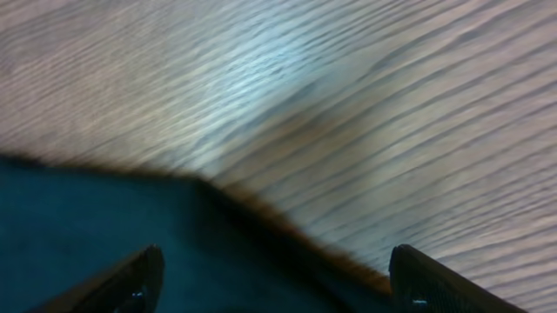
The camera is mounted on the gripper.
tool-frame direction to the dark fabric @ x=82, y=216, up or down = Down.
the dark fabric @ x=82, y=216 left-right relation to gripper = Left.
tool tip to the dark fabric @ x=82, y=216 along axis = 7 centimetres.
